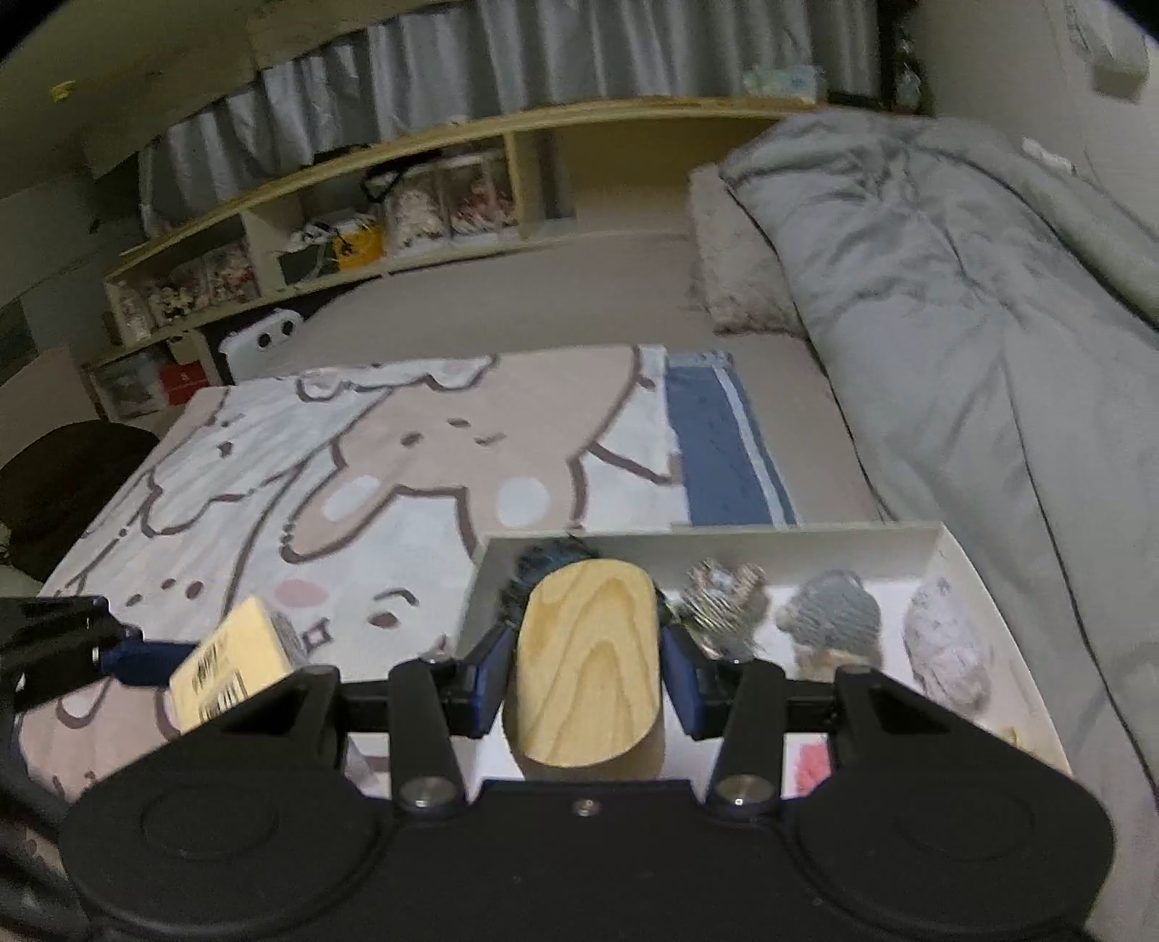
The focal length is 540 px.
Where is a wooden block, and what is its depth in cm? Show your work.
Location: (587, 667)
Edges: (515, 663), (659, 663)
Apparent span = 659 − 515 = 144 px
Real span ≈ 3.5 cm
Distance from the camera = focal length × real span / apparent span = 540 × 3.5 / 144 = 13.1 cm
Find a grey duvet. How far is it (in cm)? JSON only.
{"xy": [978, 305], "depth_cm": 40.6}
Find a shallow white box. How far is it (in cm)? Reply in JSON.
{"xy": [935, 540], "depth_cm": 31.8}
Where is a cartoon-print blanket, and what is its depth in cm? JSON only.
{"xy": [406, 464], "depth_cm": 49.4}
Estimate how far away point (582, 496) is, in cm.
42.5
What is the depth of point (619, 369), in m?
0.560
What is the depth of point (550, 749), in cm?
10.8
